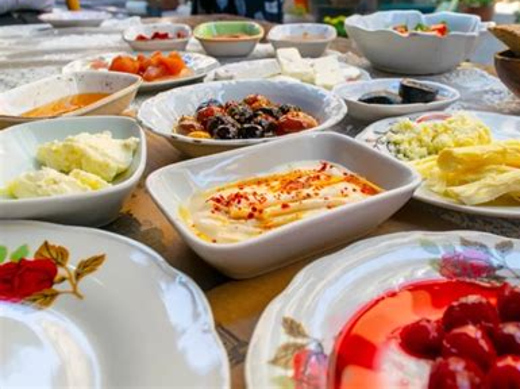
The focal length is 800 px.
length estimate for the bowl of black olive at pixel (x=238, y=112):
6.3 in.
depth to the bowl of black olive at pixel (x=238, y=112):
23.3 in.
